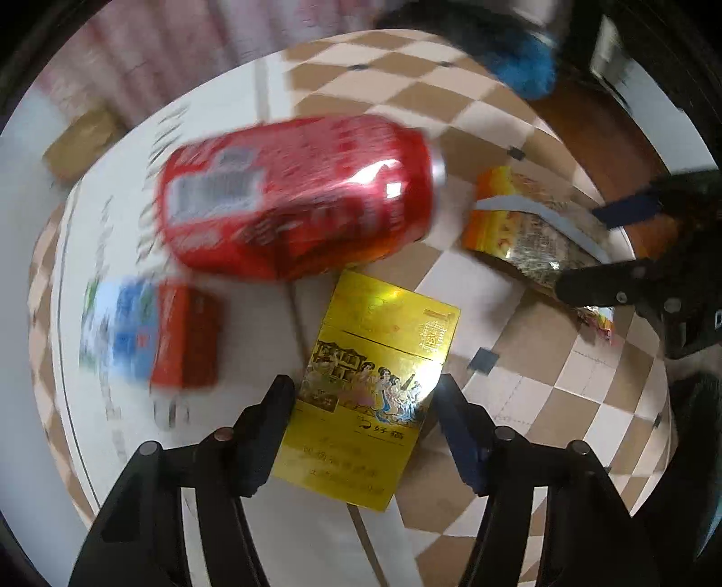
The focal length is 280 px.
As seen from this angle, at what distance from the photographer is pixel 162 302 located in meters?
0.11

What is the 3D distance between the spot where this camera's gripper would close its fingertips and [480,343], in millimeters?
64

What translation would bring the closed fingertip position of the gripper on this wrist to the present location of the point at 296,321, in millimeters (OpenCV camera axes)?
(-33, -27, 5)

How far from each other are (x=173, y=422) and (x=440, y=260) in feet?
0.58

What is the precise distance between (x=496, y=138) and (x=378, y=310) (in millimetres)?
163

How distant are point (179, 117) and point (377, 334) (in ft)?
0.87

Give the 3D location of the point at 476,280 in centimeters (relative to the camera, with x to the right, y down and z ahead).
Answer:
(6.1, -1.4, 13.9)

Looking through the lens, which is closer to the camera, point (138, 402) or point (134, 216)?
point (138, 402)

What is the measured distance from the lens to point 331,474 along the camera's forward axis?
10.6cm

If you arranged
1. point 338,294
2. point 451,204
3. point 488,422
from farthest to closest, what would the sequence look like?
point 451,204 → point 338,294 → point 488,422

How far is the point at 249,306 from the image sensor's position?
0.448 feet

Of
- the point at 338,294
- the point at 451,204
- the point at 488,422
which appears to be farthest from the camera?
the point at 451,204

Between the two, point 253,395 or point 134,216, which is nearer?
point 253,395

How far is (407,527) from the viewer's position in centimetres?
11.6

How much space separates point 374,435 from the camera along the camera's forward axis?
10.9 cm

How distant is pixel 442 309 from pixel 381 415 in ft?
0.17

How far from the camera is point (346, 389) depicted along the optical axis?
0.11 m

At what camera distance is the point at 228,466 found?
0.06 meters

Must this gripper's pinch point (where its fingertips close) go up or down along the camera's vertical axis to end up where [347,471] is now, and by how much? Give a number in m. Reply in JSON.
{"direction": "down", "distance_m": 0.037}

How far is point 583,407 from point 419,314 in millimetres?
131

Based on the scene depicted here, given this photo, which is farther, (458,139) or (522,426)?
(458,139)

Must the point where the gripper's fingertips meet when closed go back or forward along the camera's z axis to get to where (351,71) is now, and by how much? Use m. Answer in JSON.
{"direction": "forward", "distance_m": 0.045}

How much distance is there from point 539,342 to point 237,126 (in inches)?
10.02

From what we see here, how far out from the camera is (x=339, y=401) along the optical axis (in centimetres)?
11.3

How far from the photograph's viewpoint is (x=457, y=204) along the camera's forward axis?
148mm

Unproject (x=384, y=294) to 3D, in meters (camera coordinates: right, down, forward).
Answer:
(0.010, -0.006, 0.122)

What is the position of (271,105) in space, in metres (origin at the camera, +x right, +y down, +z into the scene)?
(-0.071, -0.159, 0.167)
